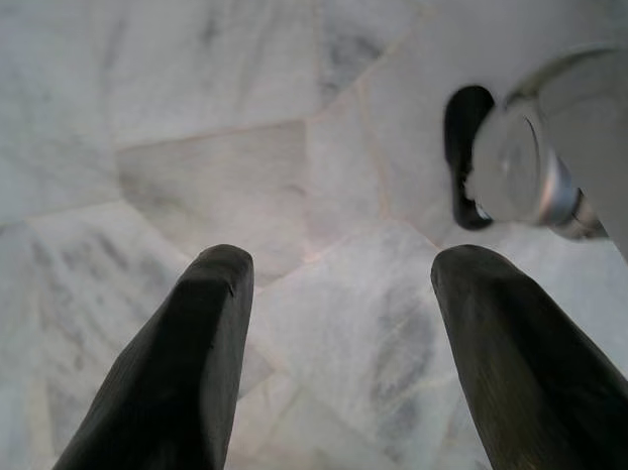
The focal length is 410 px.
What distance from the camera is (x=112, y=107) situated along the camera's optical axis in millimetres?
673

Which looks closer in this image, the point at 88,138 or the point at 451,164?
the point at 451,164

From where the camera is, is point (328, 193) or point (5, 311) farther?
point (5, 311)

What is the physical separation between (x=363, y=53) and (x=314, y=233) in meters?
0.268

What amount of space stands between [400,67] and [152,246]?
0.480m

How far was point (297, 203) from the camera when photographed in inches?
25.06

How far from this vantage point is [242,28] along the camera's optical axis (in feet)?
1.958

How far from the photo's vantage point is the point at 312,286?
2.129ft

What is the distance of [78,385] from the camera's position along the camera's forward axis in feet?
2.614

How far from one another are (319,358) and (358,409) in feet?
0.353

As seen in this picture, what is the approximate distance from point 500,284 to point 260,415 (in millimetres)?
716

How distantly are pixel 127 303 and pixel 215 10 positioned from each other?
0.502 metres

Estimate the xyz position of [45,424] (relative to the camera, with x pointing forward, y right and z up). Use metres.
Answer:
(0.839, -0.549, -0.388)

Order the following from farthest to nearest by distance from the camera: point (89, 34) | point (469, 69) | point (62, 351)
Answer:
1. point (62, 351)
2. point (89, 34)
3. point (469, 69)

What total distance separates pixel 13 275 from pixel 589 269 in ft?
3.251

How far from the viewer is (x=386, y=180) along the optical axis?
601mm

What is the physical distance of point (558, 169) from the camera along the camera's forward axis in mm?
211

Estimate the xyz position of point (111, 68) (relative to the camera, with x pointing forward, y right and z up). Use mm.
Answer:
(660, -326, 269)

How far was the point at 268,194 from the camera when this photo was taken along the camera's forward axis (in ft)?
2.107

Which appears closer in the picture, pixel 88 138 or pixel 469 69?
pixel 469 69

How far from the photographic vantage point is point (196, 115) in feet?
2.095

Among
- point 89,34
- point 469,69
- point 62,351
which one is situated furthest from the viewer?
point 62,351

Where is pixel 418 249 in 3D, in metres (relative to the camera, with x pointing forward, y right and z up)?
(0.602, 0.154, -0.022)
